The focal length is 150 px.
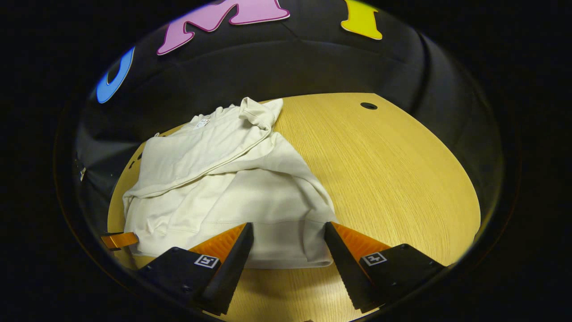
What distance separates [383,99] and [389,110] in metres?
0.105

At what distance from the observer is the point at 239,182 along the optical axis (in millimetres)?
193

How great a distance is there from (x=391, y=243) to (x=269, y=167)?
0.207m

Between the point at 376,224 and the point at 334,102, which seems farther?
the point at 334,102

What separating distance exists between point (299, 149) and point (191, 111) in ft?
1.413

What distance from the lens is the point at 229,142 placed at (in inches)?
10.50

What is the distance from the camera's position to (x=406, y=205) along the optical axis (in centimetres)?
14.3

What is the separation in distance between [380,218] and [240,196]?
186 millimetres

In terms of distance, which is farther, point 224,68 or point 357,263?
point 224,68

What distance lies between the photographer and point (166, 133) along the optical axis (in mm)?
418

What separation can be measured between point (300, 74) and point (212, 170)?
38.6cm

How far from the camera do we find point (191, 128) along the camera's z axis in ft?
1.169

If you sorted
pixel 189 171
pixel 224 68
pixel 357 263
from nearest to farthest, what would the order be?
pixel 357 263 → pixel 189 171 → pixel 224 68

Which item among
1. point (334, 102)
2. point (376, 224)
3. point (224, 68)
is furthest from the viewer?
point (334, 102)

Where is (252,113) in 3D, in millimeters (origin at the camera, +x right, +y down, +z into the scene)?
(-64, -106, 240)

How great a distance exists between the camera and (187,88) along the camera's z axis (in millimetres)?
301

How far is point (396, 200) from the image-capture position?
15.2 cm

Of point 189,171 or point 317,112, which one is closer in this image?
point 189,171

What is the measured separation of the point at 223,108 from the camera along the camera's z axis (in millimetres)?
426

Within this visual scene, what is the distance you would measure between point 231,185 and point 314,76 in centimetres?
42.2

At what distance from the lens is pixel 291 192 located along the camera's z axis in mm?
175

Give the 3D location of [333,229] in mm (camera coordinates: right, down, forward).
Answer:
(44, 70, 119)

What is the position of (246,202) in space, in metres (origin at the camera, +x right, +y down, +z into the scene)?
(-0.051, 0.053, 0.170)
